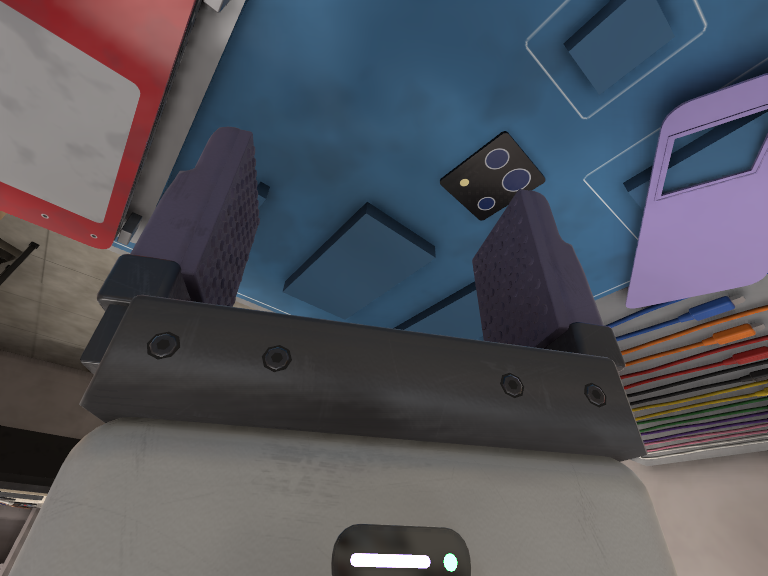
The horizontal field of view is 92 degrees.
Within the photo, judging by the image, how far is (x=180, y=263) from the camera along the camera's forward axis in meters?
0.076

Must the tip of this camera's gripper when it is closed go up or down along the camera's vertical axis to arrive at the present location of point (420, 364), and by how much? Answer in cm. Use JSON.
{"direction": "down", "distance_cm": 4.2}

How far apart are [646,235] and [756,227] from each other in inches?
2.15

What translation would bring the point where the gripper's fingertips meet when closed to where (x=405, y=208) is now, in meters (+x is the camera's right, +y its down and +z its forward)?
(0.012, -0.013, 0.066)

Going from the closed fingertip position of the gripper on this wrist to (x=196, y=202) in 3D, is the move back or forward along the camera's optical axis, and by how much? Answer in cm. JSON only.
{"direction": "back", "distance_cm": 4.3}

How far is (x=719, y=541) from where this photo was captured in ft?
1.828

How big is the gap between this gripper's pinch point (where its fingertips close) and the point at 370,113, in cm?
5.1

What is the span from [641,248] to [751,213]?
4.7 cm

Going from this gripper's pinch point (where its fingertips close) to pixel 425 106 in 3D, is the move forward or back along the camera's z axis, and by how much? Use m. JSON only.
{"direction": "forward", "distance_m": 0.023}

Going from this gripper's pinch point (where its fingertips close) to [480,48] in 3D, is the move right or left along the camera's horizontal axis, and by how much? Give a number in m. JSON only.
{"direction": "right", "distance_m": 0.036}

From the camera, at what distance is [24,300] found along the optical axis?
5.674 ft

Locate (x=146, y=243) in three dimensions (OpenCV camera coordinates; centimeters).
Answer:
(-4.9, -0.9, 7.7)

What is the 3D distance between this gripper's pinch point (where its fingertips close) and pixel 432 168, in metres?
0.059

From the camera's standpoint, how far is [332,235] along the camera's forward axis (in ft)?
0.693

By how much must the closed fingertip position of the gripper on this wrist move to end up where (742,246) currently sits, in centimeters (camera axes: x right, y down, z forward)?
(19.7, 0.6, 7.4)

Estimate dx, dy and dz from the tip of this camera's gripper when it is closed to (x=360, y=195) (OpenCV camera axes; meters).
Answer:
(-0.011, -0.019, 0.060)

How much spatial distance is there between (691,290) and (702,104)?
0.490ft

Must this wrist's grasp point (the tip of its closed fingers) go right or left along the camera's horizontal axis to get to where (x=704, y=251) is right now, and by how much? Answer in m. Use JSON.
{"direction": "right", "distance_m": 0.179}

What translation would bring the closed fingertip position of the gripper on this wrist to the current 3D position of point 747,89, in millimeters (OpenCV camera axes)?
(128, -41, 1)

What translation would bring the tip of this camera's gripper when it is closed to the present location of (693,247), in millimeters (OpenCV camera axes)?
(170, 6, 73)
